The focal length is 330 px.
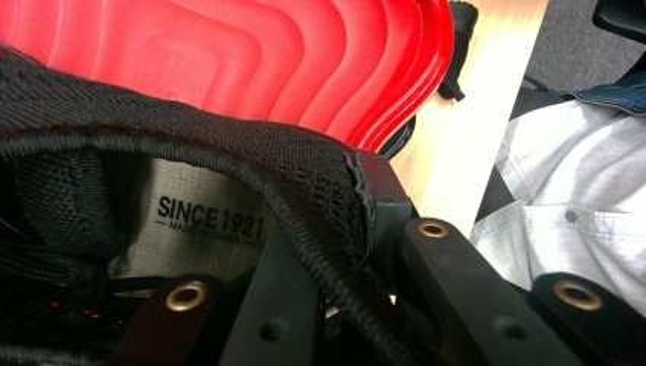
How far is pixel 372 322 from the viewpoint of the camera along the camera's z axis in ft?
0.202

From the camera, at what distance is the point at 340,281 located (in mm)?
66

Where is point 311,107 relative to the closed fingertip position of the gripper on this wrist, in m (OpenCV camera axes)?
(-0.017, -0.054, 0.091)

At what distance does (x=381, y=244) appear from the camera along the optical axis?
88mm

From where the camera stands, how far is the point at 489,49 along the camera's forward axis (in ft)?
1.645

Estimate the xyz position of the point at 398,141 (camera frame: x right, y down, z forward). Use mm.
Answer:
(93, -52, 411)

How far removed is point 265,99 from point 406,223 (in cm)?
13.8

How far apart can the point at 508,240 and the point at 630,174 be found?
0.594 feet

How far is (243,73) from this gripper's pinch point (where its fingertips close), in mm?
117

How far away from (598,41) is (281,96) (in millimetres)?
1293

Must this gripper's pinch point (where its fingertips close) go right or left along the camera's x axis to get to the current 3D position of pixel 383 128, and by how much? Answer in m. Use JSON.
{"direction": "right", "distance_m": 0.029}

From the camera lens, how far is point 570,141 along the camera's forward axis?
509 millimetres

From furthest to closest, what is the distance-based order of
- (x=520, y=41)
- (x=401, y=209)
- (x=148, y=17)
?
(x=520, y=41) → (x=148, y=17) → (x=401, y=209)

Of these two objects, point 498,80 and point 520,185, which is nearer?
point 498,80

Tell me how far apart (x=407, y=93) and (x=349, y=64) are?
0.041m

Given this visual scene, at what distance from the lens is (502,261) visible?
0.543 m

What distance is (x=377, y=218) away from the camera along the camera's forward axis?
0.085 meters

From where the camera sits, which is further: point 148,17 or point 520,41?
point 520,41

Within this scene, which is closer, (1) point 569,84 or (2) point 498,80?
(2) point 498,80

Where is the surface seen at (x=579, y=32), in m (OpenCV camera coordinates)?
(0.816, -0.479, 1.044)

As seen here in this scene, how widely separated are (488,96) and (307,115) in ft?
1.325

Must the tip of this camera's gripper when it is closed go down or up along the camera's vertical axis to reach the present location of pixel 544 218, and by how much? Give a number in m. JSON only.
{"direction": "down", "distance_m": 0.043}

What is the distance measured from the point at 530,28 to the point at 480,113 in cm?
14.6

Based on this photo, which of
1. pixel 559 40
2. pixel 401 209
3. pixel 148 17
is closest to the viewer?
pixel 401 209

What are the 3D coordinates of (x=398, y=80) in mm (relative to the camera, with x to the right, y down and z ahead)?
(49, -67, 214)

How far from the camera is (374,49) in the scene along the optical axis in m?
0.212

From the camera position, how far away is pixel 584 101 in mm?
536
